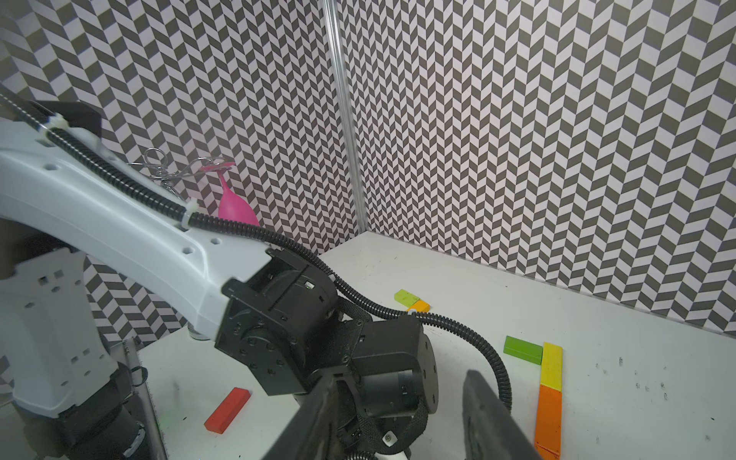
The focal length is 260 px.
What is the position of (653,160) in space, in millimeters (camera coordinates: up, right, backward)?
(120, 449, -426)

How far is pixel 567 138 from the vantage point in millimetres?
491

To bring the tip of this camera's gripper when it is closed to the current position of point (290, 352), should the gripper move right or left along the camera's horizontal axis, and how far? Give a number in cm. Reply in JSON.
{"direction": "left", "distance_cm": 6.3}

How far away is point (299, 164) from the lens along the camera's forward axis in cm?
78.6

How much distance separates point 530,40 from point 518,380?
55.3 centimetres

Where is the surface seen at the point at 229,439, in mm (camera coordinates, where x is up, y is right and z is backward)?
(-277, -225, -379)

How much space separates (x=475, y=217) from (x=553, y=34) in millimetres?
363

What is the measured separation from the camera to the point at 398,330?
7.30 inches

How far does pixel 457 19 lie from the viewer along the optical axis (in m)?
0.536

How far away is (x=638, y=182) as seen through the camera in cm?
44.8

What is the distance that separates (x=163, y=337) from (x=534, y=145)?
90.8cm

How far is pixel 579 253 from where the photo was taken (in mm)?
543

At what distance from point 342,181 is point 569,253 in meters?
0.683

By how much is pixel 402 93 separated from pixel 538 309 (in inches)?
23.02

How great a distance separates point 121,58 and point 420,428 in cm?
74.1

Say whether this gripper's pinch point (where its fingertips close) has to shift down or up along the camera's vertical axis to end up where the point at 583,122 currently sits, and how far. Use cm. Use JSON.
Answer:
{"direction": "up", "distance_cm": 24.6}

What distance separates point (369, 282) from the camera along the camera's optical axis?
691 mm

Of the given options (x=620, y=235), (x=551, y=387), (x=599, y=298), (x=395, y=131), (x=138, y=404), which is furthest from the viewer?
(x=395, y=131)

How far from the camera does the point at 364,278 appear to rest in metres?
0.715

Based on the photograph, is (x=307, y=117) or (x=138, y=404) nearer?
(x=138, y=404)

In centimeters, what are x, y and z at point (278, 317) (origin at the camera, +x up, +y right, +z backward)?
(-4.6, -6.4, -15.9)

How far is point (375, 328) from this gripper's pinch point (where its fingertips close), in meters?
0.098

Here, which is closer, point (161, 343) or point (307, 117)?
point (161, 343)

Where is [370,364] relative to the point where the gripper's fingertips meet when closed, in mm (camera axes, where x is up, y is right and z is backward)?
(-29, -12, -80)

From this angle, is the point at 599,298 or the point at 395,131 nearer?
the point at 599,298

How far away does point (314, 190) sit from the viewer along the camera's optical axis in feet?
2.757

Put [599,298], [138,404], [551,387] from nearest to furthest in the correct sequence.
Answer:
[551,387] → [138,404] → [599,298]
